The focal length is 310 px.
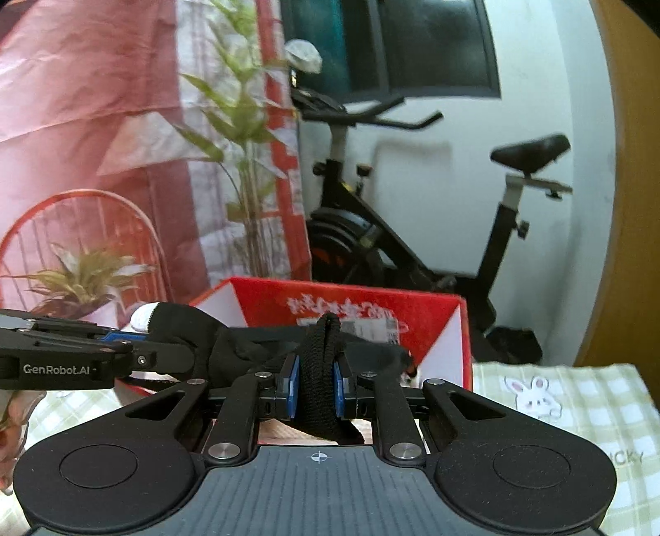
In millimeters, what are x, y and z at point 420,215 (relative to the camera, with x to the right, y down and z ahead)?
(411, -283, 1145)

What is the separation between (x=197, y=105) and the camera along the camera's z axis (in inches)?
23.98

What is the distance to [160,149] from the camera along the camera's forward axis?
1.874 ft

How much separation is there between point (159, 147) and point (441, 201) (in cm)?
96.8

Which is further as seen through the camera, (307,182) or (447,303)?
(307,182)

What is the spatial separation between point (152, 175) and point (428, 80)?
43.91 inches

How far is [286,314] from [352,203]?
70.0 cm

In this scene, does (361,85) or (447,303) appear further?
(361,85)

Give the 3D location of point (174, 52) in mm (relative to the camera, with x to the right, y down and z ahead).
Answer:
(-334, -552, 508)

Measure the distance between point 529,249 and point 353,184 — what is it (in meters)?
0.698

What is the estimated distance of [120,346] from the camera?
0.138 m

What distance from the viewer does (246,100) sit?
71.5cm

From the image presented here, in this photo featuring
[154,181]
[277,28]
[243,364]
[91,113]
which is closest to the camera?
[243,364]

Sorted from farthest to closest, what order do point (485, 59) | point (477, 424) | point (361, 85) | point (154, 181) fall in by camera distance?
point (361, 85), point (485, 59), point (154, 181), point (477, 424)

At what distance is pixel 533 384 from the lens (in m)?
0.327

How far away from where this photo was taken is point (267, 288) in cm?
39.7

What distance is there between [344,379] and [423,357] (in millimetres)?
278

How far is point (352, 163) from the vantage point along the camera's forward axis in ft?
3.611

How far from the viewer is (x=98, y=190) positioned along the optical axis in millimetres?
481

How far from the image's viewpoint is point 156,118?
53.9 cm

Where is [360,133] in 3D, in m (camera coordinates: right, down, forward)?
(0.184, -0.641, 1.162)

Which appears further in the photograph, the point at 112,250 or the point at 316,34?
the point at 316,34

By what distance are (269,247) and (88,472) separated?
2.907 ft
